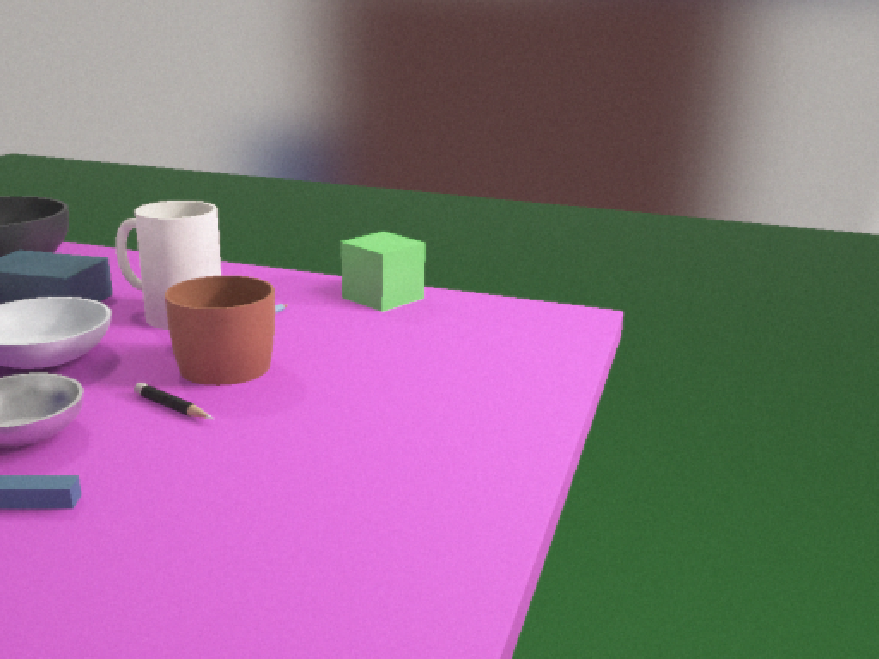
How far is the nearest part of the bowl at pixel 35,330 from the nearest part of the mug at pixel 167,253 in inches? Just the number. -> 2
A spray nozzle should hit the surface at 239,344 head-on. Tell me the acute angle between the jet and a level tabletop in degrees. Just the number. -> 5
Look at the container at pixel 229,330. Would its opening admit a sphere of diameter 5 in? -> no
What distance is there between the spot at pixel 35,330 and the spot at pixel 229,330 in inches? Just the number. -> 9
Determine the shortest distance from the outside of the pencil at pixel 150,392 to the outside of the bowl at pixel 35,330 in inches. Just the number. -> 3
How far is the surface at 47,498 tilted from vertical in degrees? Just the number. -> 1
